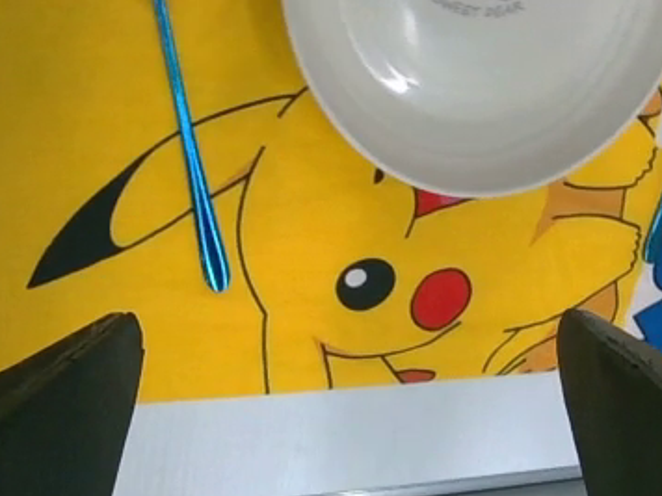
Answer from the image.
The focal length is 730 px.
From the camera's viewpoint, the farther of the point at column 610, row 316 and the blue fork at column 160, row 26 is the point at column 610, row 316.
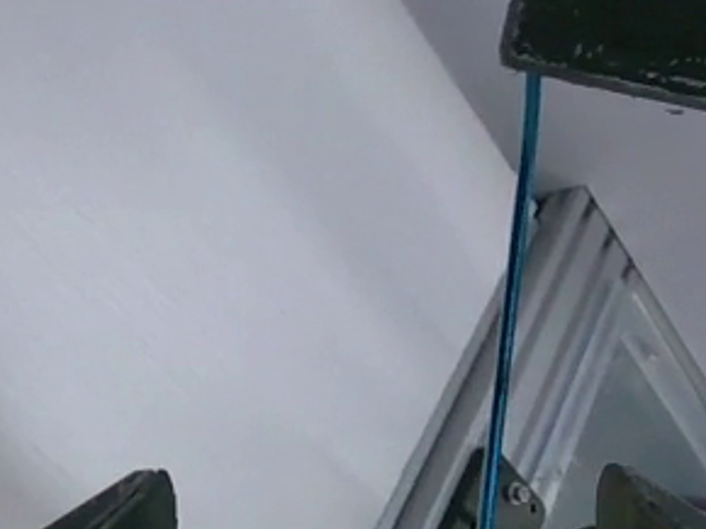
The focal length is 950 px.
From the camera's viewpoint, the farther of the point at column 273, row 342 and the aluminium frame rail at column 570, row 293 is the aluminium frame rail at column 570, row 293.
